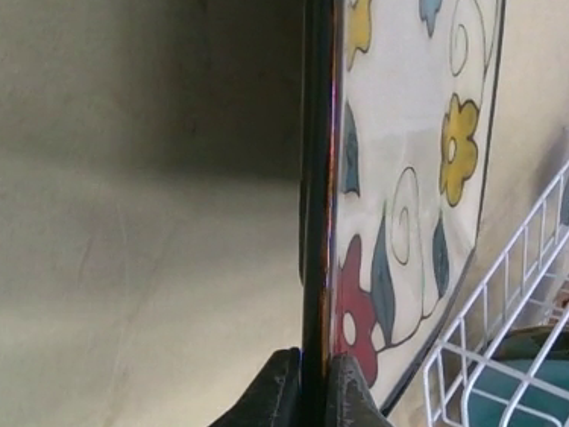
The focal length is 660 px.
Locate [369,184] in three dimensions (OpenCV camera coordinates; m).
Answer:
(0.021, -0.007, 0.161)

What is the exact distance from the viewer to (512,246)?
49.4 centimetres

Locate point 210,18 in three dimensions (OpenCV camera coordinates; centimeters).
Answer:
(-2.1, -5.6, 19.6)

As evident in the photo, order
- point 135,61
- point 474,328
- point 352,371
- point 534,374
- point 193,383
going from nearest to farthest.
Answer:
1. point 352,371
2. point 135,61
3. point 193,383
4. point 534,374
5. point 474,328

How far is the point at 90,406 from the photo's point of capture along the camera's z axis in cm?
21.1

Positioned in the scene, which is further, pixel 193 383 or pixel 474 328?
pixel 474 328

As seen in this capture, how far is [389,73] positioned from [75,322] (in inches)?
4.47

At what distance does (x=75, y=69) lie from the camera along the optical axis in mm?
169

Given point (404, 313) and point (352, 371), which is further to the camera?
point (404, 313)

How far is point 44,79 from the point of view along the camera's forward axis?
6.44 inches

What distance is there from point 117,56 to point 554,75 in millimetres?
358

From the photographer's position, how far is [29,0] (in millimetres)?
155

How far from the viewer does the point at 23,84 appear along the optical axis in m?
0.160

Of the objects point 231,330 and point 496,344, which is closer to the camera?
point 231,330

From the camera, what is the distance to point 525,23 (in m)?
0.374

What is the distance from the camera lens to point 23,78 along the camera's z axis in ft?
0.524

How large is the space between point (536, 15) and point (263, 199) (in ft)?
0.778

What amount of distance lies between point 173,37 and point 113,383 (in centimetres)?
11.0

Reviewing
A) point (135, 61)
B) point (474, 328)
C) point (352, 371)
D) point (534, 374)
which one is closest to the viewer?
point (352, 371)

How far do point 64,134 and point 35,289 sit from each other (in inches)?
1.67

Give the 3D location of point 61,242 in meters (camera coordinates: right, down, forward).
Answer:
(-0.059, 0.008, 0.182)

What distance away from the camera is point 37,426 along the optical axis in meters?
0.197
